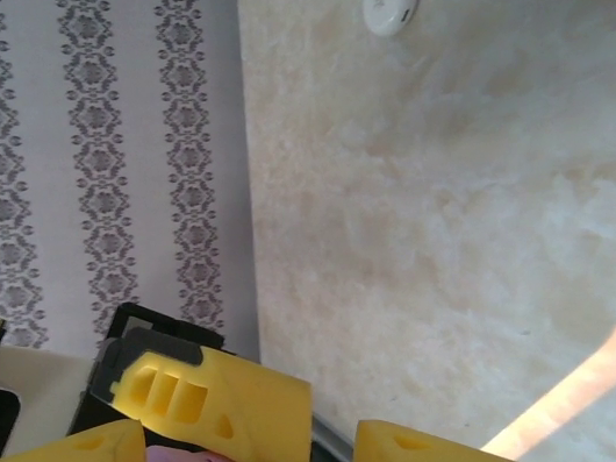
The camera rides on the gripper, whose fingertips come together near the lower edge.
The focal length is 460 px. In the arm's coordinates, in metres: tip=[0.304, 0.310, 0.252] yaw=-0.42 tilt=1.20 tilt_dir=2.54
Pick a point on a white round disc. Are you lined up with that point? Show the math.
White round disc: at (388, 2)
Spot straight below the gripper: (250, 442)
Error right in the image ≈ -0.243 m (as if seen from straight overhead; perspective puts the point's pixel right of the landing spot)
Error up in the image ≈ 0.157 m
Image right, in the arm's axes = (cos(yaw), sin(yaw)) = (cos(-0.42), sin(-0.42)) = (0.913, -0.408)
Image up, in the arm's axes = (-sin(yaw), cos(yaw)) = (0.408, 0.913)
Move = error right * image right + error up * image up = -0.243 * (0.913, -0.408) + 0.157 * (0.408, 0.913) = (-0.158, 0.242) m
Goal = tip + move = (0.304, 0.310) + (-0.158, 0.242) = (0.146, 0.552) m
Length of the move = sqrt((-0.158)^2 + 0.242^2) = 0.289 m
Lined up (within 0.02 m)? 0.289 >= 0.02, so no
